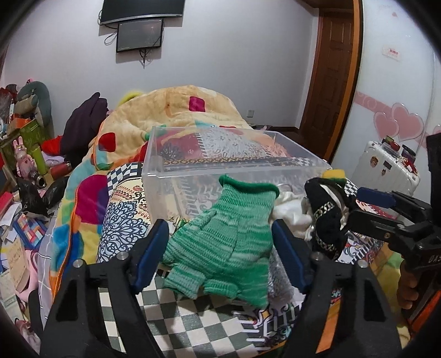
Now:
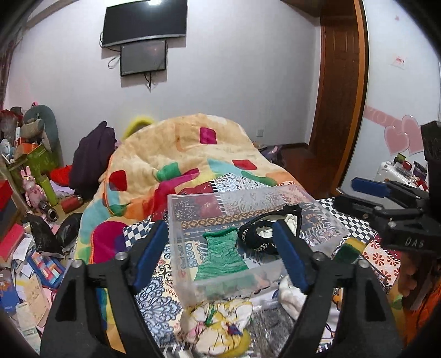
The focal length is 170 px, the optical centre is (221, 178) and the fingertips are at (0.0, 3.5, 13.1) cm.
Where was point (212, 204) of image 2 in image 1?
[195, 151]
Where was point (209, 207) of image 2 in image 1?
[192, 152]
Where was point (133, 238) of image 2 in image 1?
[115, 178]
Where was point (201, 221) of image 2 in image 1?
[183, 161]
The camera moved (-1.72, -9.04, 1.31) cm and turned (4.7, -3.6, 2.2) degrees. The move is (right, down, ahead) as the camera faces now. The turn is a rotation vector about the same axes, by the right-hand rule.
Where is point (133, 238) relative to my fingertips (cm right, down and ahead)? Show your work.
In image 1: (115, 178)
Lens distortion: too large to triangulate
Depth by eye ≈ 30.2 cm
Right of the camera ≈ -18.2 cm
Down from the camera ≈ 12.5 cm
Offset = (right, down, depth) - fingertips = (-18.2, 12.5, 30.2) - (0.0, 3.5, 13.1) = (-18.2, 9.0, 17.1) cm
Between the fingers? no
